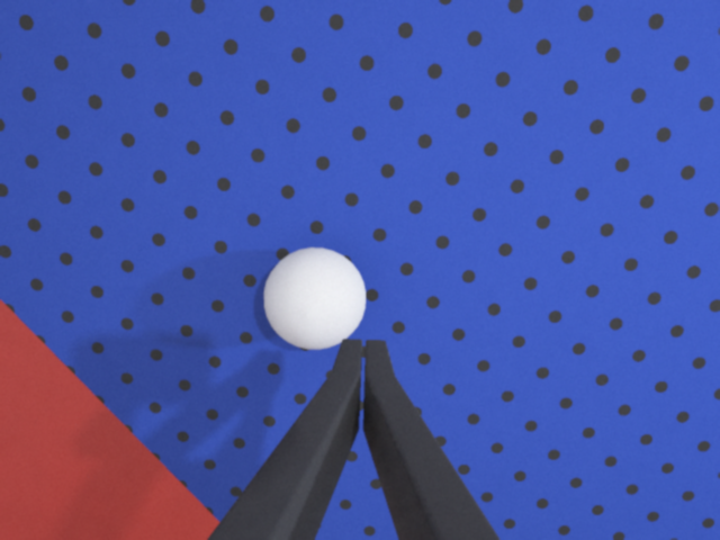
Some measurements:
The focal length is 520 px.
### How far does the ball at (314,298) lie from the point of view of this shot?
10.2 inches

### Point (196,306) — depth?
12.6 inches

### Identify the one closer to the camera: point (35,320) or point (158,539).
Point (35,320)

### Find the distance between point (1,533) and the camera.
48.9 inches

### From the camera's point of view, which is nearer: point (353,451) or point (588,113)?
Point (588,113)

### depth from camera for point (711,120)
11.3 inches

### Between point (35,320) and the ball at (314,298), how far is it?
7.6 inches

